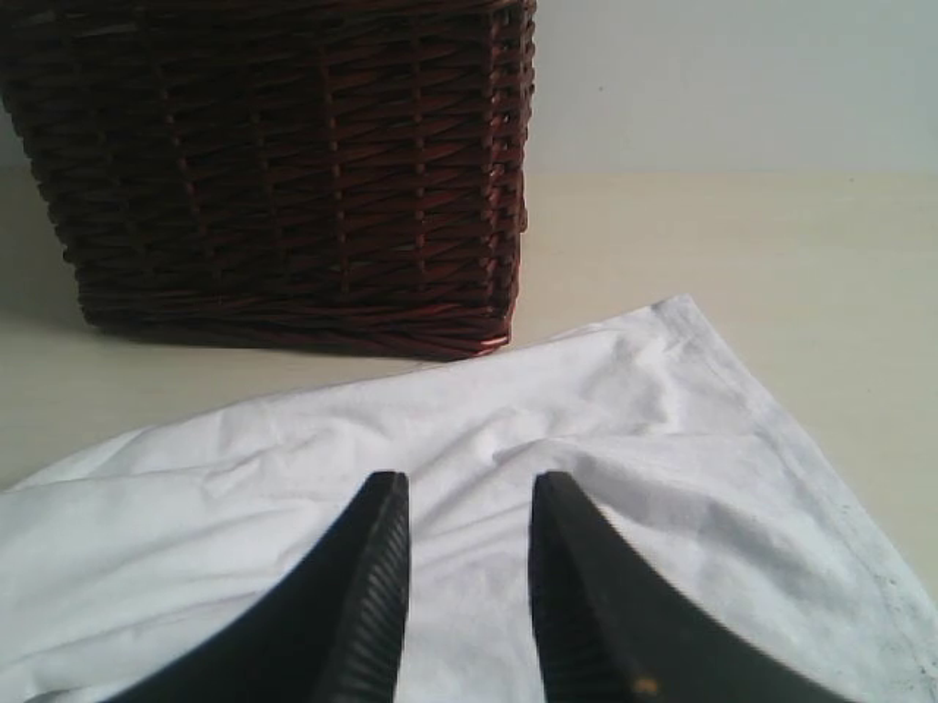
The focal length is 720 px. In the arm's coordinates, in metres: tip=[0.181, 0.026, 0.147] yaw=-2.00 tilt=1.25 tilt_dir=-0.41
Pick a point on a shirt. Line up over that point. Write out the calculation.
Shirt: pixel (586, 425)
Going straight down, the gripper lands: below the picture
Gap right in the picture ≈ 0.062 m
Gap up in the picture ≈ 0.193 m
Picture right, in the arm's axes = (cos(yaw), sin(yaw)) = (cos(-2.00), sin(-2.00)) = (-0.416, -0.909)
Picture up, in the arm's axes = (-sin(yaw), cos(yaw)) = (0.909, -0.416)
Move = gap right · picture right + gap up · picture up = 0.062 · (-0.416, -0.909) + 0.193 · (0.909, -0.416) = (0.150, -0.137) m
Target = tip + move = (0.181, 0.026) + (0.150, -0.137) = (0.331, -0.111) m
Distance to move = √(0.150² + (-0.137)²) = 0.203 m
Lined up to begin with (within 0.02 m)? 0.203 ≥ 0.02, so no
